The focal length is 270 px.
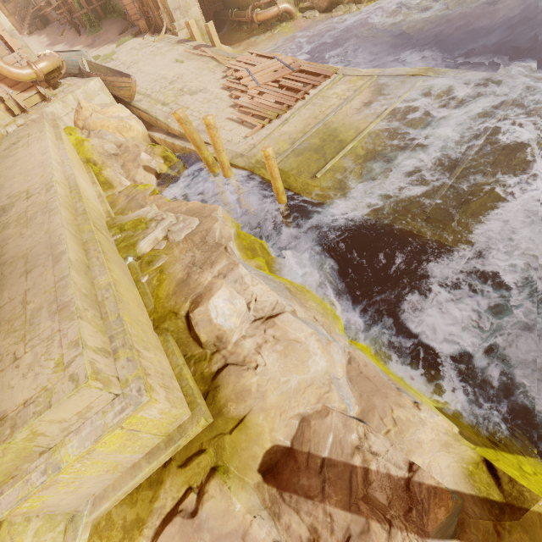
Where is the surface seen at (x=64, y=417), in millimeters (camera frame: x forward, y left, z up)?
(2334, 1776, -1258)

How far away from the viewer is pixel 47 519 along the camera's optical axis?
268 centimetres

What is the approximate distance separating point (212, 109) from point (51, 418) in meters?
12.4

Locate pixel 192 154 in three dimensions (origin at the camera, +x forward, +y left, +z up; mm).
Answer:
(11000, 3180, 4727)

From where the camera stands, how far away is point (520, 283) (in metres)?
5.36

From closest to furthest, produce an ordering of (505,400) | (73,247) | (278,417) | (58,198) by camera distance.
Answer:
1. (278,417)
2. (73,247)
3. (505,400)
4. (58,198)

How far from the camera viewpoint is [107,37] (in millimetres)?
19250

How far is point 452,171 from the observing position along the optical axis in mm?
6625

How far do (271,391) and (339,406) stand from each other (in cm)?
84

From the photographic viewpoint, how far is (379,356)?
4555 mm

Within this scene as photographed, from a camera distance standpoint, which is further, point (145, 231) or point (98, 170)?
point (98, 170)

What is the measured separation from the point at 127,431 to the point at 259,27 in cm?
2481

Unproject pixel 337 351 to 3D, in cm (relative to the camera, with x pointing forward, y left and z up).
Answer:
(387, -95, -114)

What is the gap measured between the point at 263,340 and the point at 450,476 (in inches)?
100

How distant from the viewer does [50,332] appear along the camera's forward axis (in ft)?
9.12

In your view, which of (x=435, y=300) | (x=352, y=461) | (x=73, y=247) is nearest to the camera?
(x=352, y=461)

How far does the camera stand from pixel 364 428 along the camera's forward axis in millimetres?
3029

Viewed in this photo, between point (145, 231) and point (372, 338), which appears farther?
point (145, 231)

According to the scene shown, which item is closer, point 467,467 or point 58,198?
point 467,467

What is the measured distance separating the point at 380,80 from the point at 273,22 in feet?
44.2

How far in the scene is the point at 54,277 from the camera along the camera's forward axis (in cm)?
338

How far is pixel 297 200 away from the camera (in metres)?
7.93

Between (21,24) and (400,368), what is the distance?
4395 cm
